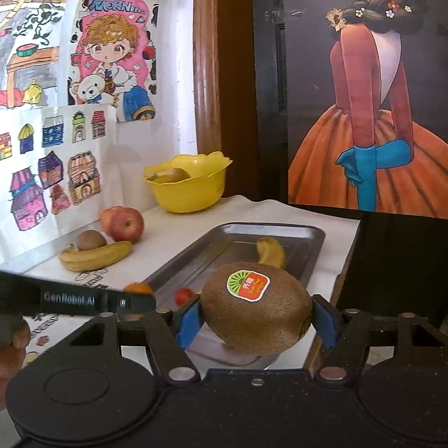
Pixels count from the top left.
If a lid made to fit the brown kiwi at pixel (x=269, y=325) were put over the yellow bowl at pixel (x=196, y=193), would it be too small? Yes
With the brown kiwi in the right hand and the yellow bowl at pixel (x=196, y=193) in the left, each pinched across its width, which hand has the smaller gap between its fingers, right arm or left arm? Right arm
